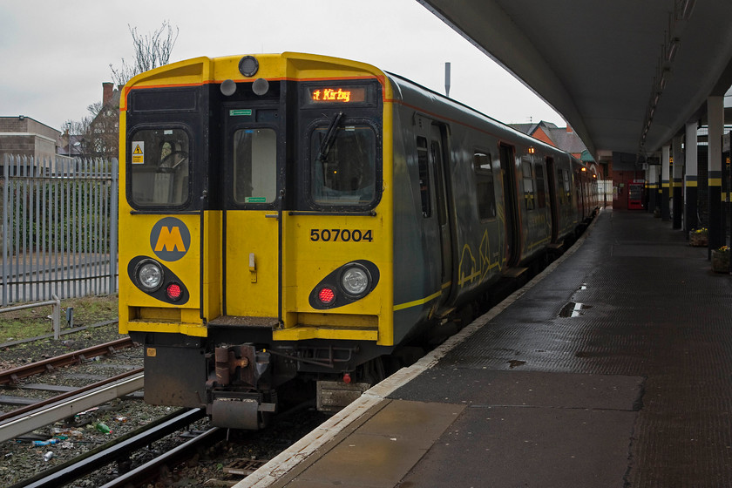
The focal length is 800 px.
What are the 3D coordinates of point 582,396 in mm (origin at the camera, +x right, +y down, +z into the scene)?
(1736, 1219, 6406)

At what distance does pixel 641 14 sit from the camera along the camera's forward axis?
1453cm

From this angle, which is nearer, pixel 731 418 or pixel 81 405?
pixel 731 418

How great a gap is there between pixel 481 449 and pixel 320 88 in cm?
326

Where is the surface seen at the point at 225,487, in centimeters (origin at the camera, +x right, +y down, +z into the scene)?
(-112, 193, 634)

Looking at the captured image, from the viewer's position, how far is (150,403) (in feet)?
22.9

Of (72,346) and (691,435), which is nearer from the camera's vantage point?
(691,435)

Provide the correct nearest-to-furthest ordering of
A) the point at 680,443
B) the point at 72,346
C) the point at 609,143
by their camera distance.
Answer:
the point at 680,443 → the point at 72,346 → the point at 609,143

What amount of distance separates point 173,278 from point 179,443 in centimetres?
175

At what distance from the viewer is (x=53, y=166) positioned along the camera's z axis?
45.8ft

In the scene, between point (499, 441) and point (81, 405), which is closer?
point (499, 441)

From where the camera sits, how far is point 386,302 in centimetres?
652

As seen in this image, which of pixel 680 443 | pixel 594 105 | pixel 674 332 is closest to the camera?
pixel 680 443

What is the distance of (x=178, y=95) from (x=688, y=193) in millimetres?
21878

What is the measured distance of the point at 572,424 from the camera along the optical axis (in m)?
5.61

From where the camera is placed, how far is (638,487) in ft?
14.5

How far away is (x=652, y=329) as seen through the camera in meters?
9.62

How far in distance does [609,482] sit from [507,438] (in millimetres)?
933

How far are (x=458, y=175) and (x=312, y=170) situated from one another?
251cm

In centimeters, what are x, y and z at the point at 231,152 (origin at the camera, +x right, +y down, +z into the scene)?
(-116, -79, 691)

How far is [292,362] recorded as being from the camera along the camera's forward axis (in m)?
6.80

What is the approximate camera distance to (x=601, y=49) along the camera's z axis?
60.1 ft

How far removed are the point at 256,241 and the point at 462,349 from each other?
275 centimetres
